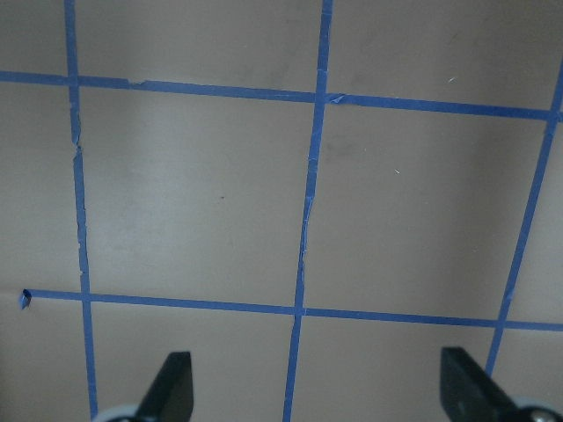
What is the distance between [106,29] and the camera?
1.264 ft

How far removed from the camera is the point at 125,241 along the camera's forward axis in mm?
445

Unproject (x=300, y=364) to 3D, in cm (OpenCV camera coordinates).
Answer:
(2.1, 18.2, 48.9)

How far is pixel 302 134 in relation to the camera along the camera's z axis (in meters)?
0.413

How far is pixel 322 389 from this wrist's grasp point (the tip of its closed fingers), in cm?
37.7

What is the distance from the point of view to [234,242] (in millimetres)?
446

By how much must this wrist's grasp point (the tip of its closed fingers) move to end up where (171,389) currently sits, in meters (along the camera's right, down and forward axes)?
(-0.045, -0.006, -0.040)

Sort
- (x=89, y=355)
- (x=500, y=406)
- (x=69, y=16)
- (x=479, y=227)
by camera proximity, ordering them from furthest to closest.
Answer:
(x=89, y=355) > (x=479, y=227) > (x=69, y=16) > (x=500, y=406)

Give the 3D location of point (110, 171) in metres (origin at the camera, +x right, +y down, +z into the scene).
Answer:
(-0.179, -0.042, 0.424)

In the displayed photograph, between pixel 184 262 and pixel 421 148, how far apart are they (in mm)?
281

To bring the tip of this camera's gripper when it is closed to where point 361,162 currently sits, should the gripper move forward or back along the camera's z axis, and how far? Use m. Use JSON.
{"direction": "forward", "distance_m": 0.260}

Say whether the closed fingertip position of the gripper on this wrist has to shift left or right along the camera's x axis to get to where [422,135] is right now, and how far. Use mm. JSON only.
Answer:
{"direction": "right", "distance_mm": 129}

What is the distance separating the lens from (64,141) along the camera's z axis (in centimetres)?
41.5

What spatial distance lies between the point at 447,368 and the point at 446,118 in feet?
1.064

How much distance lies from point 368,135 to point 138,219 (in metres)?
0.257

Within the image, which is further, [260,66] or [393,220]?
[393,220]

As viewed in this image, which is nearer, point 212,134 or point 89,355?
point 212,134

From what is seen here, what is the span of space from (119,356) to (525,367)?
1.602ft

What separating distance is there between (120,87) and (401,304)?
1.244 feet

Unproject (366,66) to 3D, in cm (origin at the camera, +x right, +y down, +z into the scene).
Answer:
(8.1, -14.1, 39.4)

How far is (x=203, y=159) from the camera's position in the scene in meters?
0.420

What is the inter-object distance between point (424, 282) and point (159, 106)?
34.0 centimetres

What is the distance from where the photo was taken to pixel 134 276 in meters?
0.457

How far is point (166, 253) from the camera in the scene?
1.474 ft

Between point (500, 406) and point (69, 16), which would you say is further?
point (69, 16)

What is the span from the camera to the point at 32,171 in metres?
0.423

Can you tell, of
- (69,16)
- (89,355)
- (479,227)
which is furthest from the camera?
(89,355)
